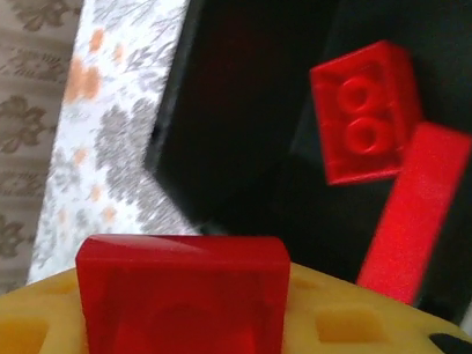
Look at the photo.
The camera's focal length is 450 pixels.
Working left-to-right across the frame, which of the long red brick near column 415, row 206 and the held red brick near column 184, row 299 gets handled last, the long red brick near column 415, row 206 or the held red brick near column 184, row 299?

the long red brick

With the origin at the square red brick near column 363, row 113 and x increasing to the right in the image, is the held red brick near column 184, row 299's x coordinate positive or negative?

negative

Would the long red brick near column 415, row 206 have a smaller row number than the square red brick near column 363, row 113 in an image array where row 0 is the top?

no

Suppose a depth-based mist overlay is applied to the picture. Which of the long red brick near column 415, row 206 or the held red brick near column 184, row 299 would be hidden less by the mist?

the held red brick

